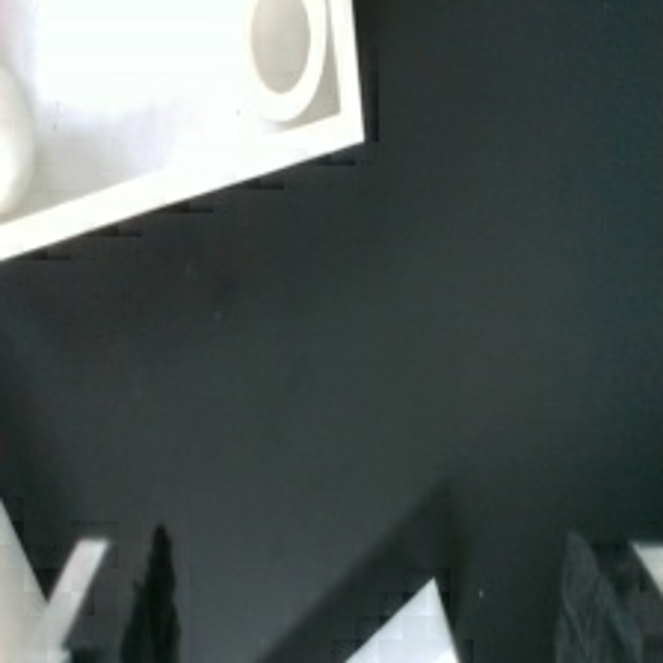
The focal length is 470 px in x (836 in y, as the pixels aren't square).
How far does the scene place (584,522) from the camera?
0.701ft

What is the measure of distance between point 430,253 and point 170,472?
12.3 cm

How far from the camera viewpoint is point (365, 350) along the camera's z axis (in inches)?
7.86

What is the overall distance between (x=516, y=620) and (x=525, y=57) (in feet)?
0.461

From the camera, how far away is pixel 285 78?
0.582 feet

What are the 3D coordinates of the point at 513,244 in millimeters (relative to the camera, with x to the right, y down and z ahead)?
(75, -20, 198)

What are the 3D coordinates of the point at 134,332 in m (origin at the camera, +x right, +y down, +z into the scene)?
(-0.083, 0.002, 0.194)

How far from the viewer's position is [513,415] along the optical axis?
20.6cm

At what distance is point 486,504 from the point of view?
0.690ft

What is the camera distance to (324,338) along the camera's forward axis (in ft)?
0.650

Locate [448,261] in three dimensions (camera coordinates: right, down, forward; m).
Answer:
(0.047, -0.015, 0.197)

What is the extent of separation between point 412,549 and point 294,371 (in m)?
0.070

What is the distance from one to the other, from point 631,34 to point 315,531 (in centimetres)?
17.6

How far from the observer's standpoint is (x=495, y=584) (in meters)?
0.215

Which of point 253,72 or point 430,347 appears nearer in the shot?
point 253,72

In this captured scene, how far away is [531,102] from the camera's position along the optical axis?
19.1 centimetres

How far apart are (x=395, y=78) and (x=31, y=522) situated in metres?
0.186

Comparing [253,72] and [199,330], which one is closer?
[253,72]

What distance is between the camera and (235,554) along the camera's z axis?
206 mm

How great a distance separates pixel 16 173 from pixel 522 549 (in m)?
0.225

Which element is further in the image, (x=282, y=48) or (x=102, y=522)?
(x=102, y=522)
